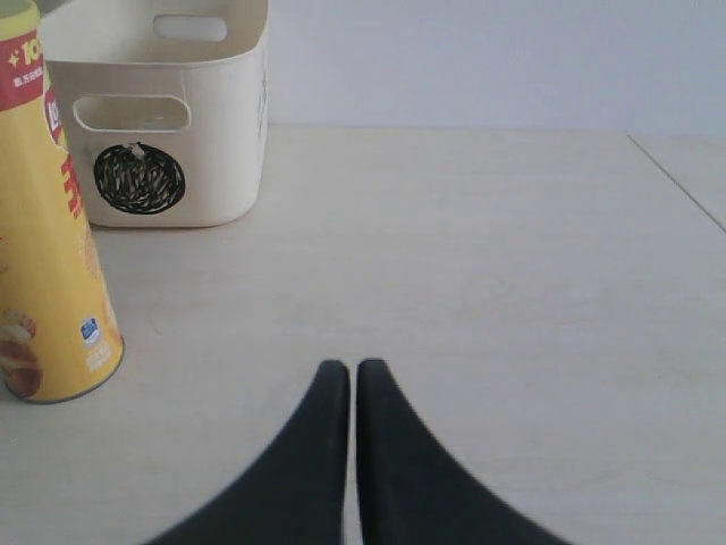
Input: How far to the side of the end effector does the circle bin at (160, 80) lie? Tell me briefly.
Output: Around 13.5 centimetres to the left.
Input: From the tips of the fingers, how far forward along the approach axis is the circle bin at (160, 80)? Tell me briefly.
Output: Something like 30.5 centimetres.
